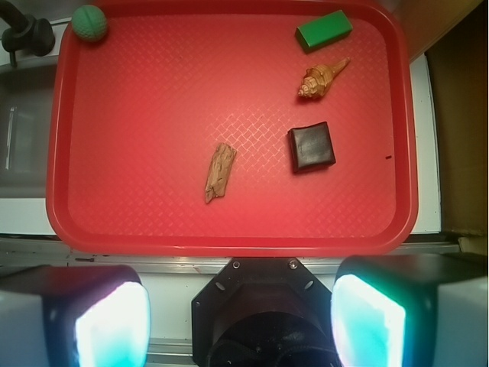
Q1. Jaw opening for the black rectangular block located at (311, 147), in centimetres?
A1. That'd be about 4.2 centimetres.

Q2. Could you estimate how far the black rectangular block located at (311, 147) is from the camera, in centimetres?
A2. I'd estimate 25.1 centimetres.

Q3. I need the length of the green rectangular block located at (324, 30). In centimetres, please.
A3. It comes to about 6.2 centimetres.

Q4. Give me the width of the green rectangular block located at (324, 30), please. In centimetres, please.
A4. I'd put it at 3.1 centimetres.

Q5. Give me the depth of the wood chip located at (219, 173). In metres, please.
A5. It's 0.258 metres away.

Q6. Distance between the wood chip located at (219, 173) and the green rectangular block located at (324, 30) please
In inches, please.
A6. 7.7 inches or so.

